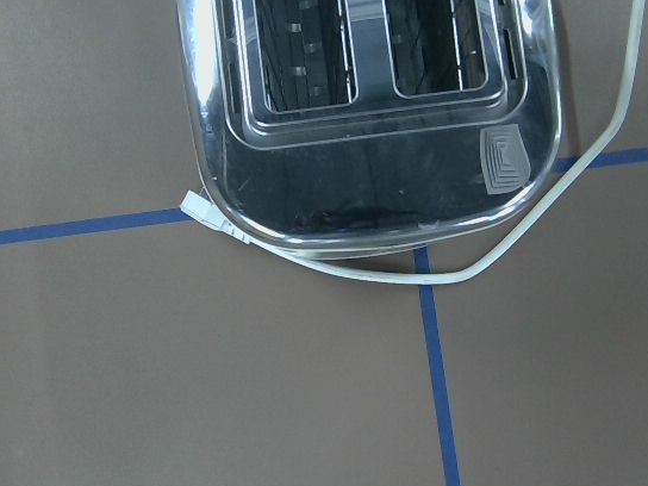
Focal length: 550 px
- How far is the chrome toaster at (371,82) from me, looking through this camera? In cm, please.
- Roughly 22.5 cm
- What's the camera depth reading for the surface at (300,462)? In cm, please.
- Roughly 40.0 cm
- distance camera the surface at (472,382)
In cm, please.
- Roughly 40.0 cm
